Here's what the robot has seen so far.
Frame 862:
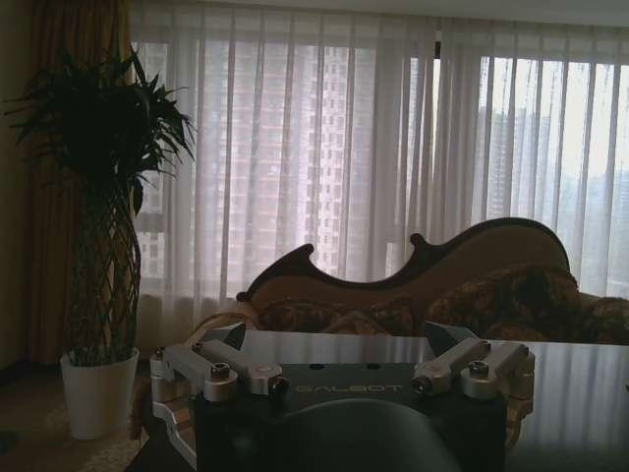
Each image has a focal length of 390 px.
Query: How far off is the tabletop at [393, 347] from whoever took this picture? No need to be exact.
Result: approximately 0.6 metres
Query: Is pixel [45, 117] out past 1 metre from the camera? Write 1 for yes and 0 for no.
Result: 1
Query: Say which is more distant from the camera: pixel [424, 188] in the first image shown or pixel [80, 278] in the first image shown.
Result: pixel [424, 188] in the first image shown
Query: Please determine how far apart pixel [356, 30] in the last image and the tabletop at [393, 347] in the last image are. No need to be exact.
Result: approximately 2.4 metres
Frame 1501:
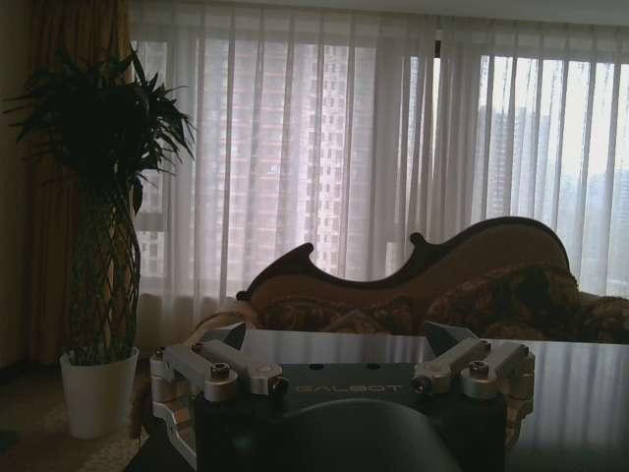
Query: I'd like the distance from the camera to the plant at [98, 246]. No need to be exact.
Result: approximately 1.8 metres
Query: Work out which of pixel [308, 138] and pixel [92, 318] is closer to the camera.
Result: pixel [92, 318]
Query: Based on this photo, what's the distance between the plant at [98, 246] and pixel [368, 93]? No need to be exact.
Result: approximately 1.8 metres
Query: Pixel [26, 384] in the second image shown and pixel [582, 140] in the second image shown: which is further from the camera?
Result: pixel [582, 140] in the second image shown
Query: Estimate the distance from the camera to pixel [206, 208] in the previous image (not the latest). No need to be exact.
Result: approximately 2.5 metres
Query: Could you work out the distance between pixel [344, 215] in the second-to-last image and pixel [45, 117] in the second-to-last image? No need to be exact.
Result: approximately 1.6 metres
